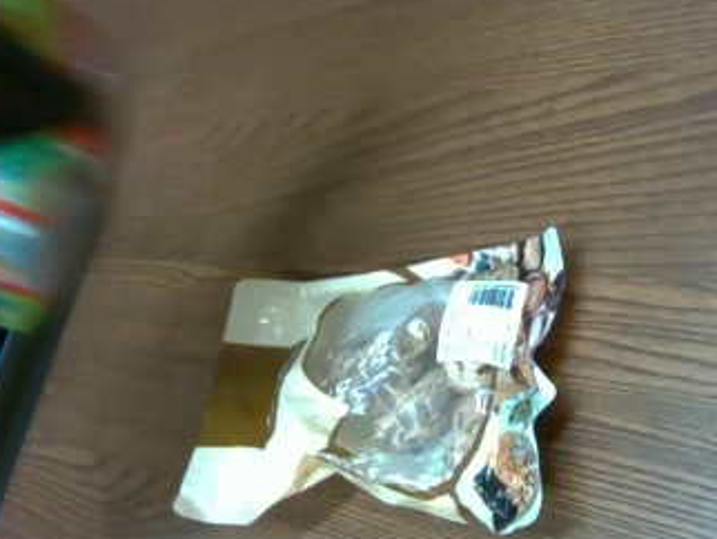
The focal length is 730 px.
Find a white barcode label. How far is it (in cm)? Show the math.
Position in the image: (479, 330)
Edge pixels: (446, 316), (519, 326)
Size in pixels = √((519 − 446)² + (326 − 316)²) = 74 px
True size ≈ 3.9 cm
Depth = focal length × true size / size in pixels = 730 × 3.9 / 74 = 38.5 cm
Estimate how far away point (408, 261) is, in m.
0.441
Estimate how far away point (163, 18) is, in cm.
71.4
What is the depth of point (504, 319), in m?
0.355
